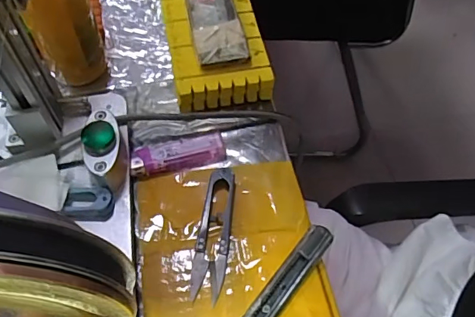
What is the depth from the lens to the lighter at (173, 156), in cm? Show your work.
Edge pixels: (130, 162), (225, 146)
Real span across the line of sight ~ 7.6 cm
Span in the image = sqrt((225 - 130)**2 + (162 - 146)**2) = 96 px
Focal length ~ 450 px
Distance from the camera = focal length * real span / span in the image = 450 * 7.6 / 96 = 35.6 cm
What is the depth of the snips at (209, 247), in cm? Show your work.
Edge pixels: (232, 170), (211, 301)
Real span across the line of sight ~ 9.6 cm
Span in the image = sqrt((232 - 211)**2 + (301 - 170)**2) = 133 px
Distance from the camera = focal length * real span / span in the image = 450 * 9.6 / 133 = 32.5 cm
